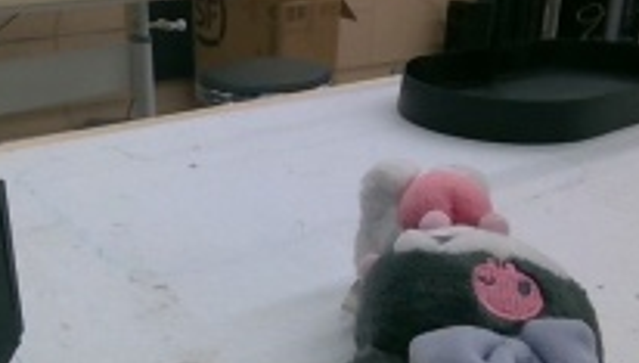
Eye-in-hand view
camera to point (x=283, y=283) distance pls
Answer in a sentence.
Its depth is about 271 millimetres.
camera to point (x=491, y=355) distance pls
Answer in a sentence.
Its depth is about 159 millimetres.
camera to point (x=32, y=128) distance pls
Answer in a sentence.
Its depth is about 2450 millimetres.
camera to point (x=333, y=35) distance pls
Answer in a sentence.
Its depth is about 2479 millimetres.
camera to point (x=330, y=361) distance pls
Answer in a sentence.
Its depth is about 224 millimetres.
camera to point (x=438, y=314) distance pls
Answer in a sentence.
Its depth is about 169 millimetres.
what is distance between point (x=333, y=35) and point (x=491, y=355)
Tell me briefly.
Straight line: 2390 millimetres.
